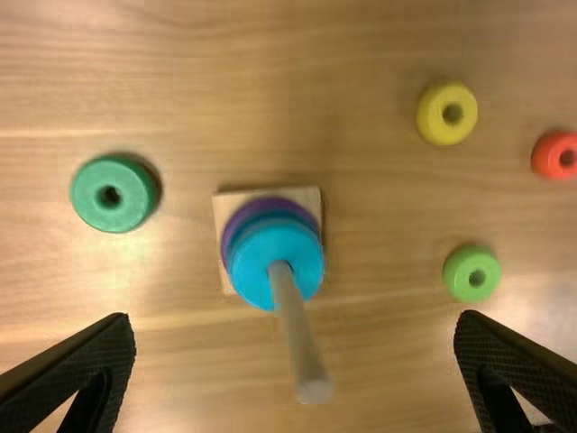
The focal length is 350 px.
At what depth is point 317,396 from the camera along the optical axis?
12.3cm

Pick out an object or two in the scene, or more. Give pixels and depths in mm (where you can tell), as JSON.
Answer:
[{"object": "dark green ring", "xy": [87, 200]}, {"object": "peg", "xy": [298, 335], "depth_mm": 150}]

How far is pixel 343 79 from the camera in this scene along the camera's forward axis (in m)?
0.28

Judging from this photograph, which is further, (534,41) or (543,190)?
(543,190)

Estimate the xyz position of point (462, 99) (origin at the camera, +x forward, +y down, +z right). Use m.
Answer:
(0.276, -0.091, 0.135)

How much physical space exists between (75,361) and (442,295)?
1.117ft

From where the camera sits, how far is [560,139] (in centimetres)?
30.1

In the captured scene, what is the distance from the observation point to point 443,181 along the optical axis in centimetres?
31.4

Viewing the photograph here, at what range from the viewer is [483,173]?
0.32m

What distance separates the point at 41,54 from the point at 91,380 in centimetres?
26.4

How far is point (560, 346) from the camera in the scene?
0.39 meters

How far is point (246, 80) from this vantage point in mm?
267

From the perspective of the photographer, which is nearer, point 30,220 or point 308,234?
point 308,234

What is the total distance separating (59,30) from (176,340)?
0.841ft

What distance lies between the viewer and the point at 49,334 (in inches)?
11.56

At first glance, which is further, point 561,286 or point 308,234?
point 561,286

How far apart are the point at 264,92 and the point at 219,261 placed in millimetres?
143

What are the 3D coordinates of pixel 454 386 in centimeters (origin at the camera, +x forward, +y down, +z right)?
(37.7, 18.5, 17.6)
